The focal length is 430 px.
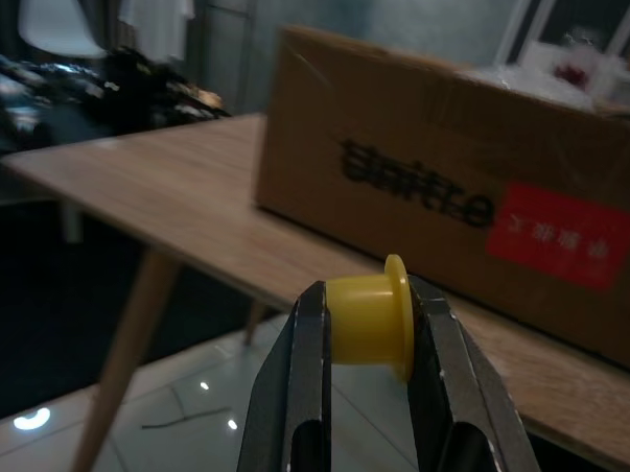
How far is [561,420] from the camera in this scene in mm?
338

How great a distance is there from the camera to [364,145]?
473mm

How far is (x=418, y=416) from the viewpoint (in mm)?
81

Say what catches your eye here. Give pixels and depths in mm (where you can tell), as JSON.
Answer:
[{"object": "wooden table", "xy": [171, 186]}, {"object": "small yellow plastic cap", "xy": [369, 319], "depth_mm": 94}]

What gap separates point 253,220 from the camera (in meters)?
0.527

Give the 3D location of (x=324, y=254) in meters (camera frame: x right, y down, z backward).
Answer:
(0.011, 0.021, -0.494)

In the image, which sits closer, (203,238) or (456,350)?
(456,350)

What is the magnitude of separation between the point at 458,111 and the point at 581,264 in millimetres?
188

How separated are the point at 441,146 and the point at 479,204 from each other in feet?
0.229

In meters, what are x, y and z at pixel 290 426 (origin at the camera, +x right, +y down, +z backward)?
(-0.004, 0.029, -0.065)

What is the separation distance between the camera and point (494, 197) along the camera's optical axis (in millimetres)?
421

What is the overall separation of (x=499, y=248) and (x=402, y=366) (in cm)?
37.9

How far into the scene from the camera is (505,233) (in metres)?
0.424

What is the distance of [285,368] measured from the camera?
7.6 centimetres

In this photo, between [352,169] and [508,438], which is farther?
[352,169]

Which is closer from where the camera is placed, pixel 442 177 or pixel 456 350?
pixel 456 350

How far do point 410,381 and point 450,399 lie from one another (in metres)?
0.020

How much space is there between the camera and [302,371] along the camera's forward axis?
74mm
